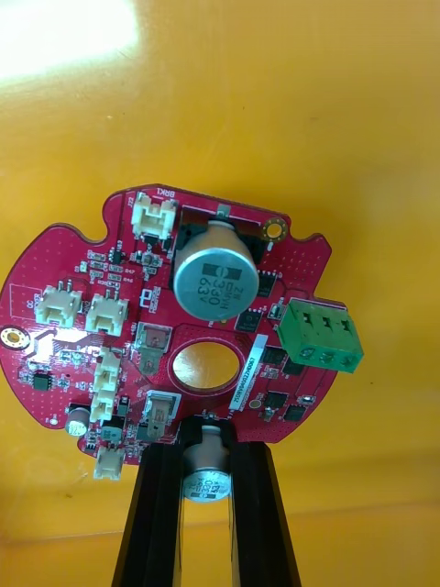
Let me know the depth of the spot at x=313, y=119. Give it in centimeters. 10.4 centimeters
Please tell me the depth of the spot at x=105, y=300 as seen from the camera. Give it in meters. 0.091 meters
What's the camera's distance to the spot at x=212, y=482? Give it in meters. 0.097 meters
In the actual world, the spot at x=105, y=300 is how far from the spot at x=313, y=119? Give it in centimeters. 7.8 centimeters
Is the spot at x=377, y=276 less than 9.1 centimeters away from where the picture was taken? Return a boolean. false
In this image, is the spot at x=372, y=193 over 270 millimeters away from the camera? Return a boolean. false
